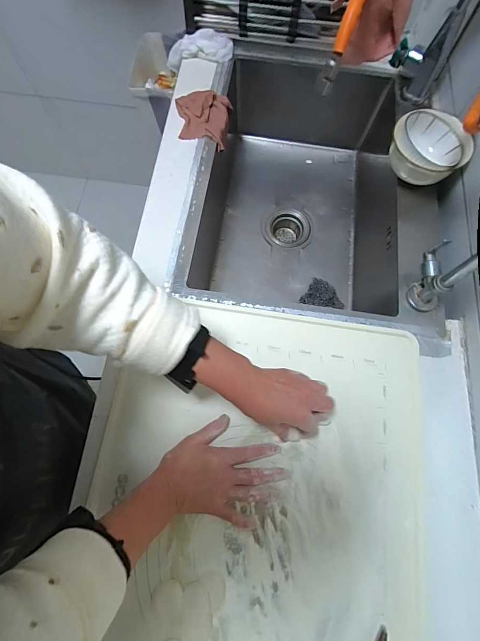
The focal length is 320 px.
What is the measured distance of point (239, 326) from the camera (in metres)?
0.503

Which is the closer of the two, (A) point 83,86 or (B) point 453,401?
(B) point 453,401

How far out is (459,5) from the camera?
50.6 centimetres

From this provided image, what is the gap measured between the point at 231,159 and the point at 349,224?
0.356 metres

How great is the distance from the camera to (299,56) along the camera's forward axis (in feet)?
2.239

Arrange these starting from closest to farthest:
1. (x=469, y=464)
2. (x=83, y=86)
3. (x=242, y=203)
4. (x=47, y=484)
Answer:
(x=47, y=484) < (x=469, y=464) < (x=242, y=203) < (x=83, y=86)

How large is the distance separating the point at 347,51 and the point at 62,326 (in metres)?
0.520

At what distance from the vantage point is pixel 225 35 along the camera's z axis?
671 mm

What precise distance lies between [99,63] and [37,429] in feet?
3.756

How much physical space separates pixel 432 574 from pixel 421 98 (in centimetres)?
81.3

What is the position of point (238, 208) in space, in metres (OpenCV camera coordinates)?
(-0.005, -0.281, 0.796)

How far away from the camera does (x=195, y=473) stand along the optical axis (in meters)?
0.412

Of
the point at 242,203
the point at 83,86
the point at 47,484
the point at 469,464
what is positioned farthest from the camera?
the point at 83,86

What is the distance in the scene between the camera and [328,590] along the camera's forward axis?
15.95 inches

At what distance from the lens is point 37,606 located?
235 mm

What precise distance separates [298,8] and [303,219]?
0.398m

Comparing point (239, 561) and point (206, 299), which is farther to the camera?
point (206, 299)

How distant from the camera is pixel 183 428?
1.518 ft

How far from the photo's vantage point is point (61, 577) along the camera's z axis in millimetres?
253

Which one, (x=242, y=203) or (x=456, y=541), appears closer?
(x=456, y=541)

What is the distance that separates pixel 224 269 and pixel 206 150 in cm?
24.8

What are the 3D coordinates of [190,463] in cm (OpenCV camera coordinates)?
(-6.4, 18.5, 41.6)

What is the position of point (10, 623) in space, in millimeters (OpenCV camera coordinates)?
(-157, 206, 222)
